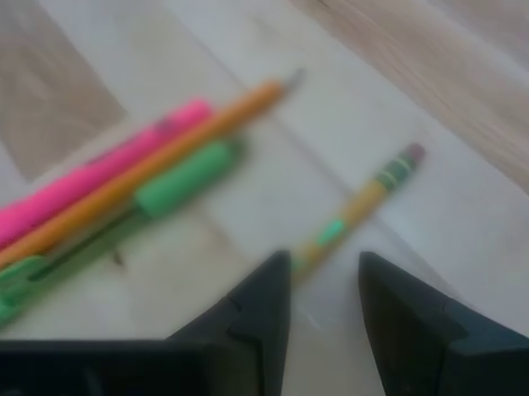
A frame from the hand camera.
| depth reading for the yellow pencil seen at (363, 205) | 123 millimetres |
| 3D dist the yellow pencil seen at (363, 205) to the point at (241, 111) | 59 millimetres |
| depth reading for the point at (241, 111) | 142 millimetres |
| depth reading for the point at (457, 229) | 118 millimetres |
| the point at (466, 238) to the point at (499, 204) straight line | 18 millimetres |
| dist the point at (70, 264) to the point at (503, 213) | 147 millimetres |
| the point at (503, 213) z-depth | 118 millimetres |
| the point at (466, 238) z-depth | 116 millimetres |
